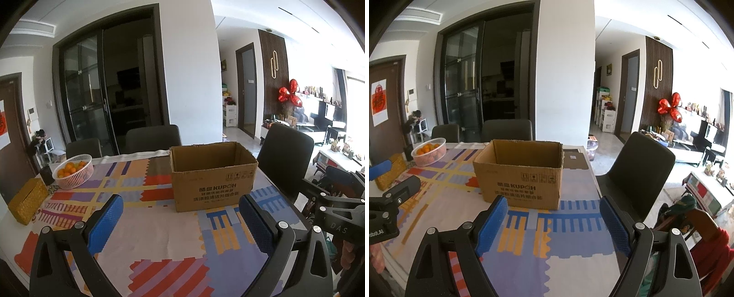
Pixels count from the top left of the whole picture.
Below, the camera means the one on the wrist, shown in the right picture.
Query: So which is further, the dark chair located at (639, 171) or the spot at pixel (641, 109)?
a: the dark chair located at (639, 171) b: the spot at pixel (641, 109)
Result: b
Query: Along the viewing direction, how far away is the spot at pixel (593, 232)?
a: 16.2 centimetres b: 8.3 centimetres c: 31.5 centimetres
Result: c
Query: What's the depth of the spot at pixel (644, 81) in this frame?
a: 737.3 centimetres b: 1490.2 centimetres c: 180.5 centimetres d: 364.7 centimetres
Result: c
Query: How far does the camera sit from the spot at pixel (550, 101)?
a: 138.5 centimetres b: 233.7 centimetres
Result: a
